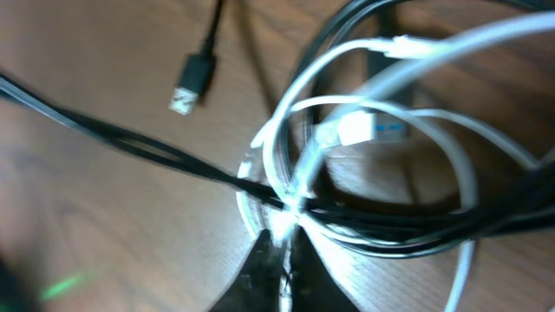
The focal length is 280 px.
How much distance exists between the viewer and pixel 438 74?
110 millimetres

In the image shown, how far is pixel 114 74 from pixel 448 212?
226mm

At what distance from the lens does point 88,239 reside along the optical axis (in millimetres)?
254

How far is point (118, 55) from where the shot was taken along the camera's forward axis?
0.661 ft

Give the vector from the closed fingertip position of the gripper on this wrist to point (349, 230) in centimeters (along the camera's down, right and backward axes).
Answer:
(-0.1, 3.3, -3.1)

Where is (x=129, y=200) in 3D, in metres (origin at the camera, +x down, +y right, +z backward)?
(0.035, -0.112, -0.216)

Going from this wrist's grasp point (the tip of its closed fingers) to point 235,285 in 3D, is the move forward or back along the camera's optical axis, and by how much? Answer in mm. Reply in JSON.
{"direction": "back", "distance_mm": 33}

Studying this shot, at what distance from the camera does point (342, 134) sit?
0.414ft

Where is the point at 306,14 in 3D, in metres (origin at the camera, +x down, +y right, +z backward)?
(-0.066, 0.015, -0.132)

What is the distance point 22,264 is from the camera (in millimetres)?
335

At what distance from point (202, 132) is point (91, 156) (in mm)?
127

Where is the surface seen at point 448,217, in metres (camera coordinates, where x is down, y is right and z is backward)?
(0.025, 0.069, -0.111)

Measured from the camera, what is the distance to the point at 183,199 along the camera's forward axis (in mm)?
187

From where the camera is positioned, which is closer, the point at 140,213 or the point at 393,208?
the point at 393,208

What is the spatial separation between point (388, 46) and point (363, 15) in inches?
0.72

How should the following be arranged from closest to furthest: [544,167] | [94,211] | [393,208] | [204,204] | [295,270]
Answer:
[295,270] → [544,167] → [393,208] → [204,204] → [94,211]

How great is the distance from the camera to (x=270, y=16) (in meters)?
0.141

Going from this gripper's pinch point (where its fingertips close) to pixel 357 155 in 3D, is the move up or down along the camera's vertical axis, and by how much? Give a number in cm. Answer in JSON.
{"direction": "up", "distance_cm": 3.5}

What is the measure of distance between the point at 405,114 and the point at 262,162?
75 millimetres

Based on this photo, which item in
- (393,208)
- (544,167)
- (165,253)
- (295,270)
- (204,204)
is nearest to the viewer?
(295,270)

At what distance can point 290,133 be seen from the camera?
141 mm

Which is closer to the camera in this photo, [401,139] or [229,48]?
[401,139]

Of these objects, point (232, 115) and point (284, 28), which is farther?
point (232, 115)

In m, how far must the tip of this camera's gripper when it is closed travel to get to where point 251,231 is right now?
0.069

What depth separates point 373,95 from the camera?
117 millimetres

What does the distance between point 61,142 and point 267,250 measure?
0.266 m

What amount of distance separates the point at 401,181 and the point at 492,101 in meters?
0.044
